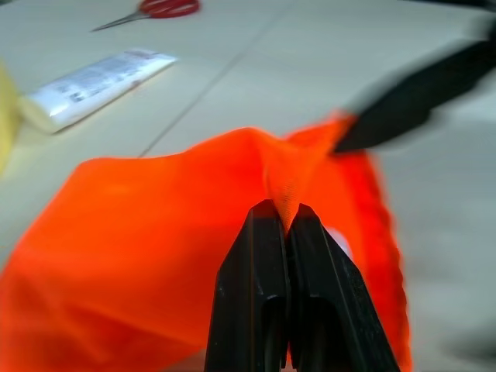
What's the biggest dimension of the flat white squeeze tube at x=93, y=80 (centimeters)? approximately 16 cm
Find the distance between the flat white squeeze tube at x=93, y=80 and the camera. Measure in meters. approximately 0.28 m
